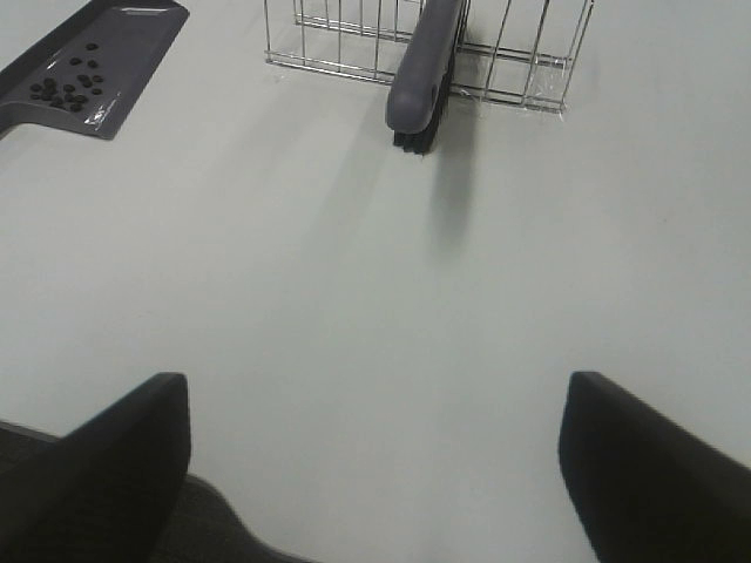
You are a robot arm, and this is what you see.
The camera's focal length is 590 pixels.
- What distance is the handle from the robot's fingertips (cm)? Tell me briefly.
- Approximately 26.5cm.
